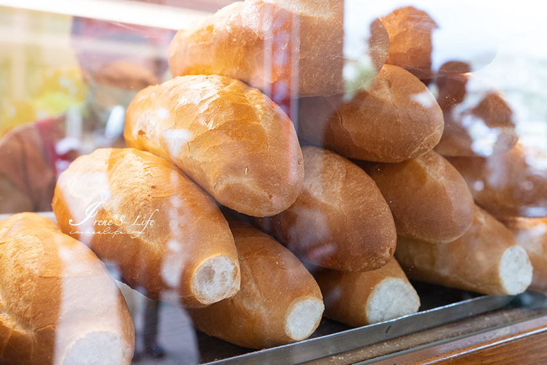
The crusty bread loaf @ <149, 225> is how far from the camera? 49.6 cm
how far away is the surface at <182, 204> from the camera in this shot 51.0 cm
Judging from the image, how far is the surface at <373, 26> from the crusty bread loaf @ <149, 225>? 32.4 cm
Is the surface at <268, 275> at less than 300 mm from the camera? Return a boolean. false
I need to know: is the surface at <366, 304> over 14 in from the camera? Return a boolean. true
